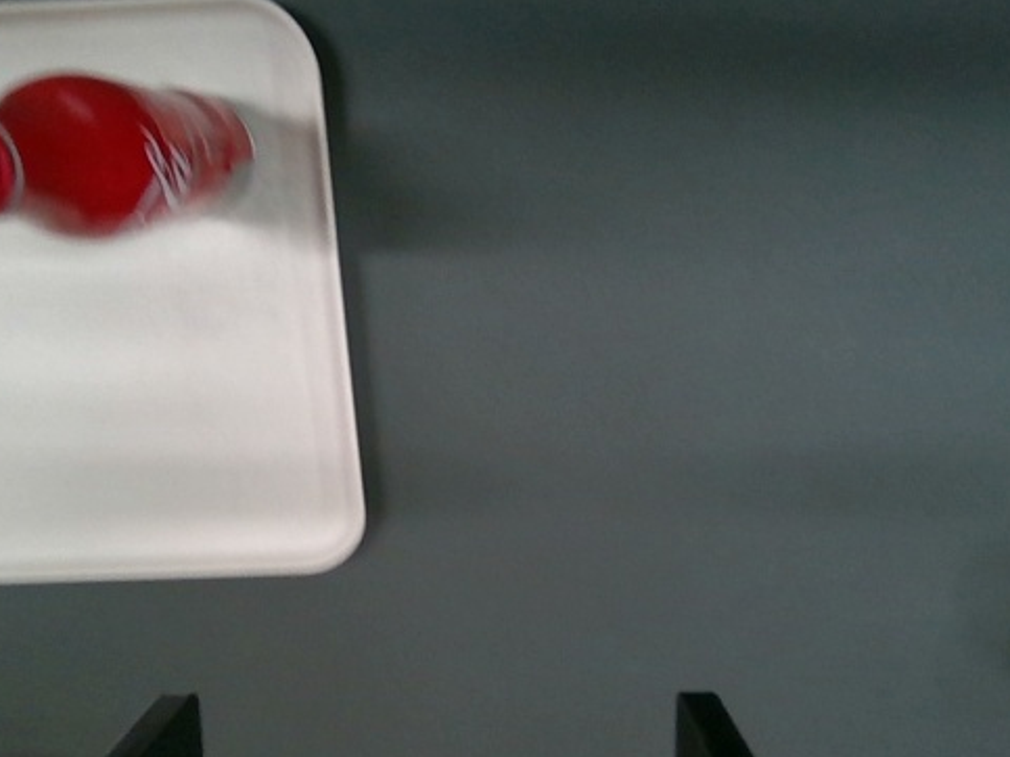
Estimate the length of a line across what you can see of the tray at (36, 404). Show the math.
True size ≈ 27.5 cm
Opposite edges: (66, 1), (83, 580)
Size in the image = sqrt((83 - 66)^2 + (580 - 1)^2) = 579 px
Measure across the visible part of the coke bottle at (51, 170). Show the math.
True size ≈ 4.1 cm
Opposite edges: (47, 227), (60, 77)
Size in the image = sqrt((60 - 47)^2 + (227 - 77)^2) = 151 px
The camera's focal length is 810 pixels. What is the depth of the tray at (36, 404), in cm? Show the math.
Distance = focal length * true size / size in the image = 810 * 27.5 / 579 = 38.5 cm
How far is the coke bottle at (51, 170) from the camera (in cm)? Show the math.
Distance = focal length * true size / size in the image = 810 * 4.1 / 151 = 22.0 cm
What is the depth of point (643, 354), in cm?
38.5
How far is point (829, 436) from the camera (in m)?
0.40
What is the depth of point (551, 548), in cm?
42.0
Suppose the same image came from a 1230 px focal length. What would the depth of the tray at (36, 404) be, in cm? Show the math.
Distance = focal length * true size / size in the image = 1230 * 27.5 / 579 = 58.4 cm
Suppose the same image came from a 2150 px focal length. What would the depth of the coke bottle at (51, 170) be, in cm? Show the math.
Distance = focal length * true size / size in the image = 2150 * 4.1 / 151 = 58.4 cm
